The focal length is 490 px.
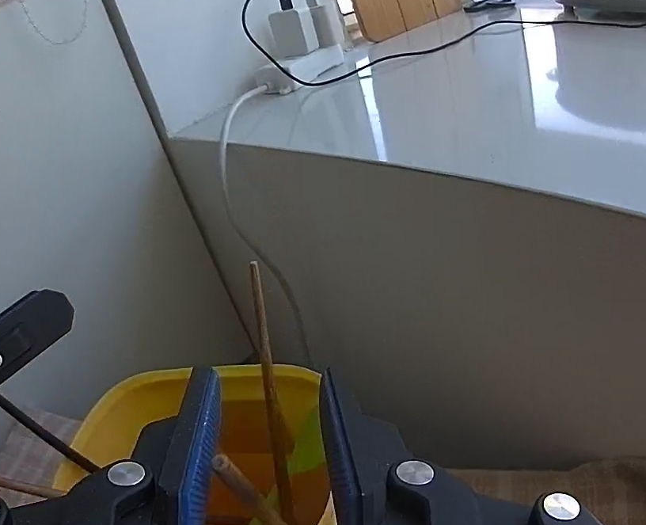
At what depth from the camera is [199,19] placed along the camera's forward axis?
1.499 ft

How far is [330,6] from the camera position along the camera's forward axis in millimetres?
500

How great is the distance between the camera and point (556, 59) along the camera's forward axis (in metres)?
0.397

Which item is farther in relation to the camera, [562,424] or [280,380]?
[562,424]

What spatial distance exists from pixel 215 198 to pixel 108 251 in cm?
12.7

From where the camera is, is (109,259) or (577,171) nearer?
(577,171)

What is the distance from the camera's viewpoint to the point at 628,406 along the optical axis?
24.0 cm

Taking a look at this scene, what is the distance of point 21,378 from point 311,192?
0.357 meters

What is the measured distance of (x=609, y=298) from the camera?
0.218 meters

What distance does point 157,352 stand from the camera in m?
0.544

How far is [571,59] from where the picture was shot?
390mm

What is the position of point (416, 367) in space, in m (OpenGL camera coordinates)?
(0.074, -0.082, -0.375)

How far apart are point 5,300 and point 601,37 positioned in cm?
68.7

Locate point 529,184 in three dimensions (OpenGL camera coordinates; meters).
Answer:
(0.105, 0.039, -0.229)

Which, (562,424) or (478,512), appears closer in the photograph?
(478,512)

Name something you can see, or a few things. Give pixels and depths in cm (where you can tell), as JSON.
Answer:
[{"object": "dark stick", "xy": [43, 431]}, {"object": "white ledge", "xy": [597, 110], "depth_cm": 28.4}, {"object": "yellow bin", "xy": [233, 522]}]

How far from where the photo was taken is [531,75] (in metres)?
0.373

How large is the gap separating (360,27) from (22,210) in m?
0.472
